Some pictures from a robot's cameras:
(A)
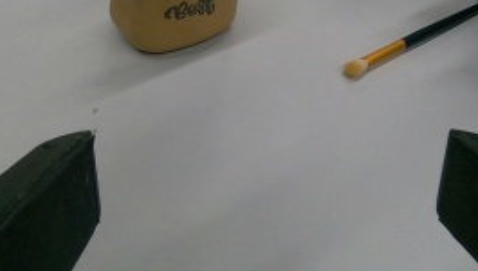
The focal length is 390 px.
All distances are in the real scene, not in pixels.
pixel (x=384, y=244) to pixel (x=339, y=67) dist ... 12 cm
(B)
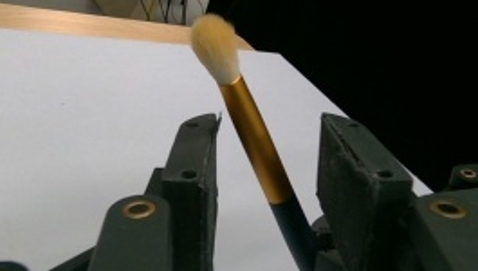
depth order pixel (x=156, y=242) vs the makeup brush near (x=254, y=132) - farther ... The makeup brush near (x=254, y=132)
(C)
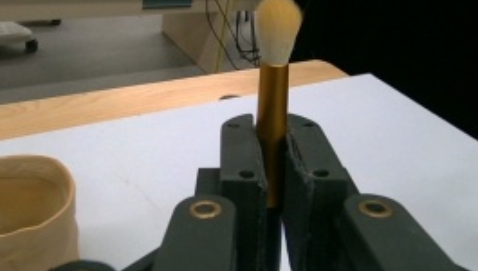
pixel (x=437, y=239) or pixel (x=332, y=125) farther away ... Pixel (x=332, y=125)
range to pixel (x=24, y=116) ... 43 cm
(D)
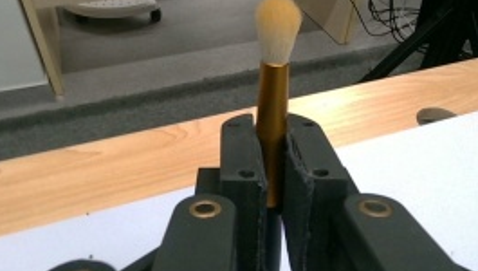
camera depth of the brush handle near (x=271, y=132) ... 10 cm
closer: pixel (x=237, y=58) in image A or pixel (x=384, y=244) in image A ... Pixel (x=384, y=244) in image A
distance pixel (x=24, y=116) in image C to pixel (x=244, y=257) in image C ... 43 cm
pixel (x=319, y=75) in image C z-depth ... 66 cm
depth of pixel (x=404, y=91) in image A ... 24 cm
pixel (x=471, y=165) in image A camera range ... 8 cm
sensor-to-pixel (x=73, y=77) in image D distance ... 143 cm
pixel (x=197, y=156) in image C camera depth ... 40 cm
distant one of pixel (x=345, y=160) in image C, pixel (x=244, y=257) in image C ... Pixel (x=345, y=160) in image C
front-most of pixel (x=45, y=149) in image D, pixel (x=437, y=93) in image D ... Pixel (x=437, y=93) in image D
